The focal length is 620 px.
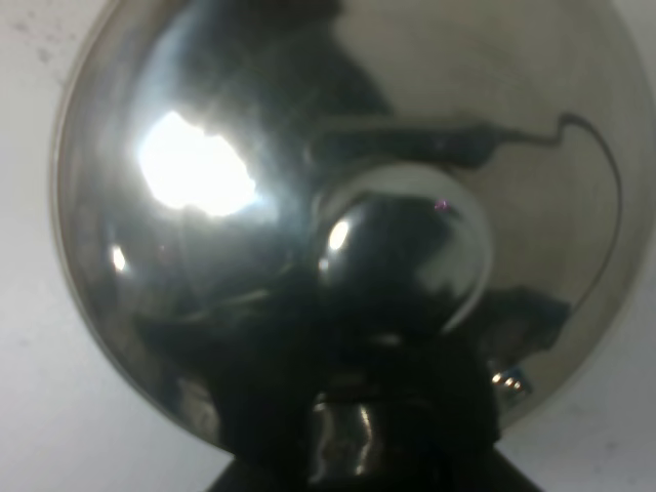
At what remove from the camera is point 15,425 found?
0.627ft

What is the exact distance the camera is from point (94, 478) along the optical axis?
0.624 feet

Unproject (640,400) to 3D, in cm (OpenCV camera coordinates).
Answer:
(9.1, 4.5, 18.6)

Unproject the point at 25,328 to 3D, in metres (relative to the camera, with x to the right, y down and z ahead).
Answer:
(-0.091, 0.024, 0.189)

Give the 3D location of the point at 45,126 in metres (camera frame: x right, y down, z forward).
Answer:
(-0.083, -0.035, 0.183)

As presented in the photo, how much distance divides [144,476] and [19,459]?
39mm

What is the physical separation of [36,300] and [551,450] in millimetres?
160

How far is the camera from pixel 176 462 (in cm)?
18.8

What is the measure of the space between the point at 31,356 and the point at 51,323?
0.47 inches

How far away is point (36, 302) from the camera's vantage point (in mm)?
188

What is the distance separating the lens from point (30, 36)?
0.181 m

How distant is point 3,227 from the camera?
0.186 metres

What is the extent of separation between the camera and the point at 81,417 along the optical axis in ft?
0.623

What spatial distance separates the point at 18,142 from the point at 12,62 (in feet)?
0.076

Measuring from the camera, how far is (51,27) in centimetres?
18.1

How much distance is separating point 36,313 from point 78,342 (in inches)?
0.60

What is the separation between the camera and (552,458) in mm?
188
